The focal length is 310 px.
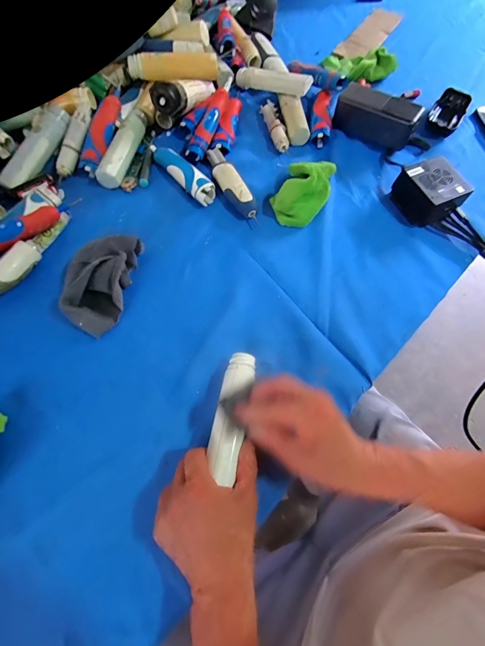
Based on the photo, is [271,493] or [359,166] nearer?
[271,493]

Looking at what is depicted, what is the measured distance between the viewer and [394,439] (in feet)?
1.447

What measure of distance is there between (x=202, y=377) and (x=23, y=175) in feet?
1.261

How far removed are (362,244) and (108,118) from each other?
0.426 m

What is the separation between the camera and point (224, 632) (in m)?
0.228

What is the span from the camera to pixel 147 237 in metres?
0.431

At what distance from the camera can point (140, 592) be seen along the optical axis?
287mm

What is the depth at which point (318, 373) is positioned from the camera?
37.4 cm

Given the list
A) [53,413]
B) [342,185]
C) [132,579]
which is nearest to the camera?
[132,579]

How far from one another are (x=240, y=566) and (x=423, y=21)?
3.321ft

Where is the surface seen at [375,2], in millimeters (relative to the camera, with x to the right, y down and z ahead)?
(297, -717, 687)

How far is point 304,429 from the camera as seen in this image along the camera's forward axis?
0.901 feet

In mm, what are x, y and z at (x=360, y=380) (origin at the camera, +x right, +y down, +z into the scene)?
(142, 69, 367)

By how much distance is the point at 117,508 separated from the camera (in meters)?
0.311

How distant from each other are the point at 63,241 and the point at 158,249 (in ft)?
0.430

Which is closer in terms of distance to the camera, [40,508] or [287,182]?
[40,508]

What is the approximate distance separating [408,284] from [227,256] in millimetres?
250

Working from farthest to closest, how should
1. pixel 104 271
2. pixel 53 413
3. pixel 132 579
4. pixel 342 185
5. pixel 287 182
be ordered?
1. pixel 342 185
2. pixel 287 182
3. pixel 104 271
4. pixel 53 413
5. pixel 132 579

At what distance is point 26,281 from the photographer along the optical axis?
1.300 ft

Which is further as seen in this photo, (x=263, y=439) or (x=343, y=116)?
(x=343, y=116)

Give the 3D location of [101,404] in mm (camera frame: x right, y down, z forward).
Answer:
(-158, 91, 345)

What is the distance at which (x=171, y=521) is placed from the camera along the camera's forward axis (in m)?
0.261

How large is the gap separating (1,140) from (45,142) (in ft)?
0.193
